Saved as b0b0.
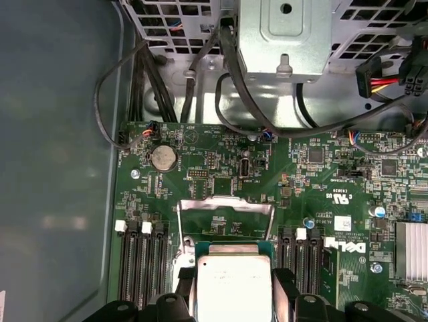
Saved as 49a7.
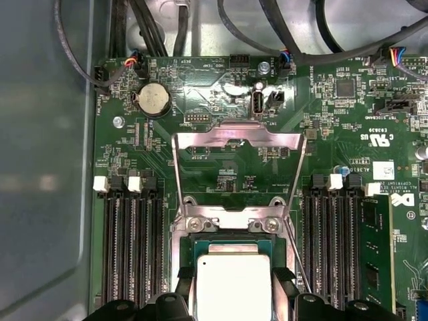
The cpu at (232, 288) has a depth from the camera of 14.0cm.
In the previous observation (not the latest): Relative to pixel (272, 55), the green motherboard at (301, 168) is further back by 7.6cm.
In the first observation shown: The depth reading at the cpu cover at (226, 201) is 21.3cm.
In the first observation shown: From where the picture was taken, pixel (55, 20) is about 13.7cm away.
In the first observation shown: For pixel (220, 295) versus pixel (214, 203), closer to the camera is pixel (220, 295).
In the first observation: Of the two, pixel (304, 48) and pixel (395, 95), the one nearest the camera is pixel (304, 48).
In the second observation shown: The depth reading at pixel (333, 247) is 15.9cm.
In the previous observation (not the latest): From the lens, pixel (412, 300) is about 20.1cm away.
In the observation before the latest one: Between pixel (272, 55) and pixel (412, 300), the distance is 21.1cm.
